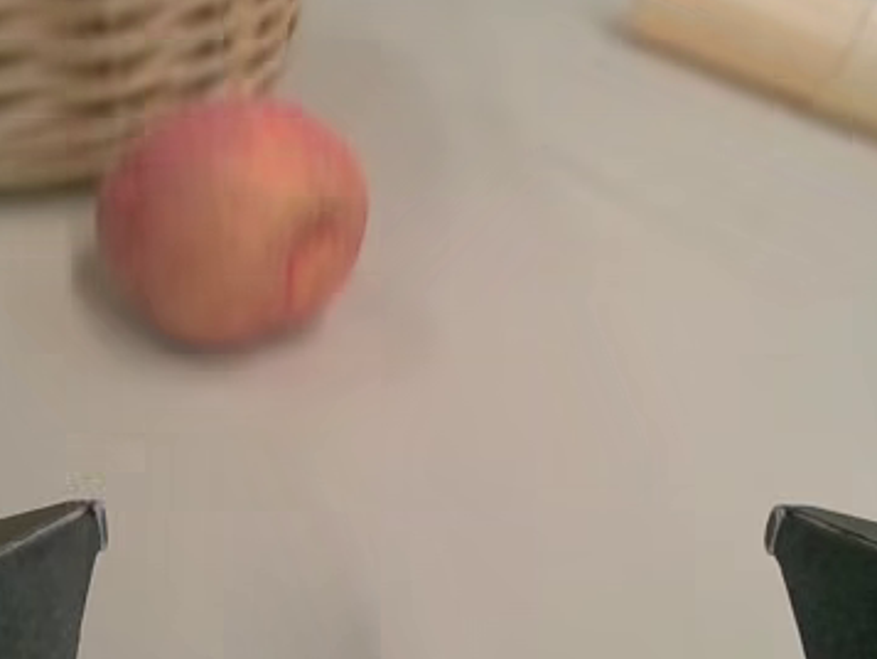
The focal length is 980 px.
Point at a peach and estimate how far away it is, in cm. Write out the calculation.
Pixel: (234, 217)
Edge pixels: (150, 322), (317, 119)
Size in the image = √((317 - 150)² + (322 - 119)²) = 263 px
True size ≈ 6.0 cm
Depth = focal length · true size / size in the image = 980 · 6.0 / 263 = 22.4 cm
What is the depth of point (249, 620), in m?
0.18
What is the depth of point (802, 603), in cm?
9.6
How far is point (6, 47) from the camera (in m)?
0.22
